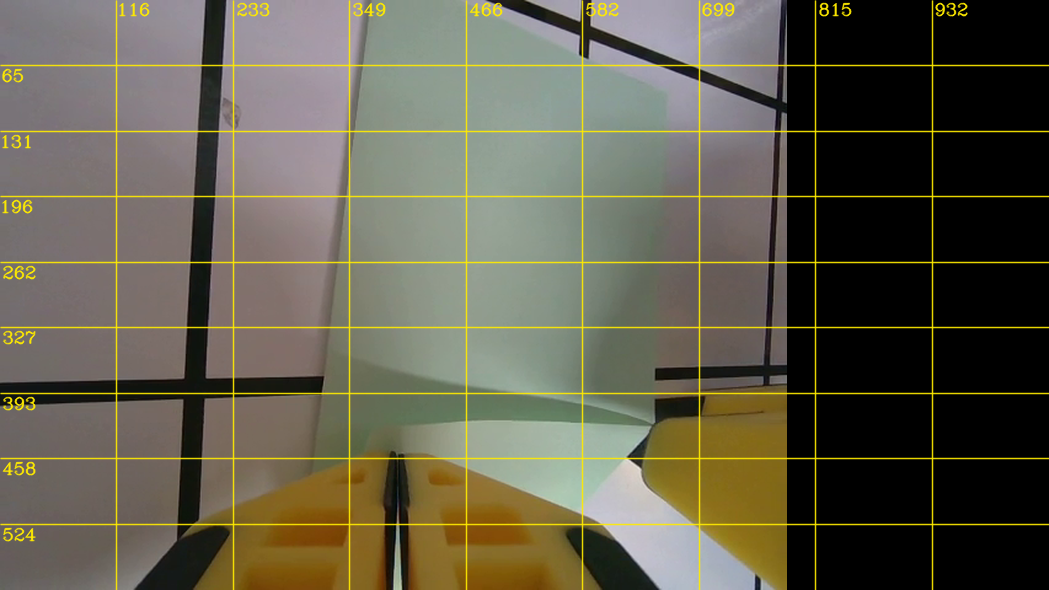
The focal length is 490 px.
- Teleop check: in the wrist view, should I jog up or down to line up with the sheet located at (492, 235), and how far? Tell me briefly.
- Target offset 3.1 centimetres up.
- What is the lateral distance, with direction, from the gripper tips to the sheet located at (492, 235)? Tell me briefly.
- Probably 2.5 centimetres right.
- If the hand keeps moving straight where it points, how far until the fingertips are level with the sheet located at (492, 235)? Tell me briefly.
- Around 5.2 centimetres forward.
